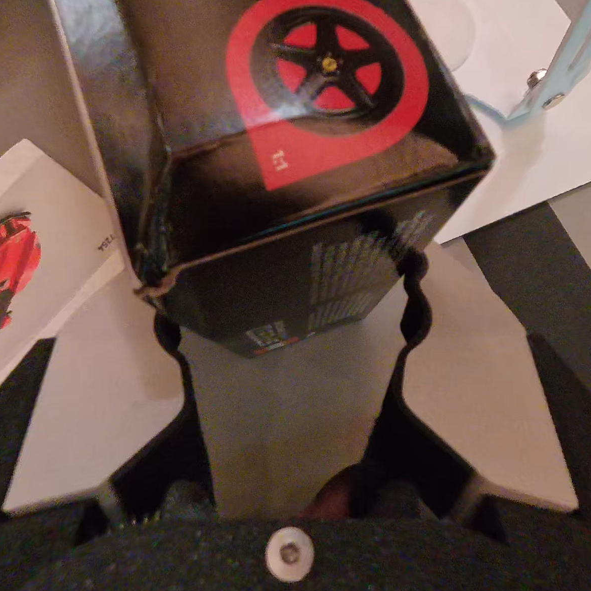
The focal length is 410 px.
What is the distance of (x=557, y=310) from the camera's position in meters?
0.192

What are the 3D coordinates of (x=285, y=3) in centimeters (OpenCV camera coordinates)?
(-0.2, -4.6, 6.2)

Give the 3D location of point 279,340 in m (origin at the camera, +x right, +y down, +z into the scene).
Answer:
(-0.006, 0.016, 0.149)

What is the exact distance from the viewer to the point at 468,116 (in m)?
0.061

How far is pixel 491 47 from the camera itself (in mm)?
215

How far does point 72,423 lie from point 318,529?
4.6cm

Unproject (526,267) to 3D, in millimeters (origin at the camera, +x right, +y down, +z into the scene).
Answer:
(112, -14, 197)

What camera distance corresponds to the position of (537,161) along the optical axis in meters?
0.203

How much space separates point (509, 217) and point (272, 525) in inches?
7.76

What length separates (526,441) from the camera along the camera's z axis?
6.8cm

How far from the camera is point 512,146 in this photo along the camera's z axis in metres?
0.205

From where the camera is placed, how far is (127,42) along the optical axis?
60mm

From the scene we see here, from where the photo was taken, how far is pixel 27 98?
22.8 cm

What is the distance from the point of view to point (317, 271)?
80 millimetres

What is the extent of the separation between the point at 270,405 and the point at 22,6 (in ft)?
0.926
